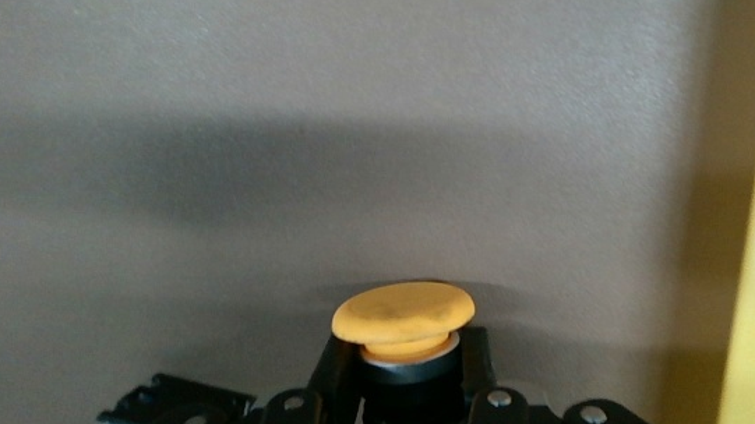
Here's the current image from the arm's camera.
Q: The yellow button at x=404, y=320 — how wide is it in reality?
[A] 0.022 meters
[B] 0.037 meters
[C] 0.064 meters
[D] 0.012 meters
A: [B]
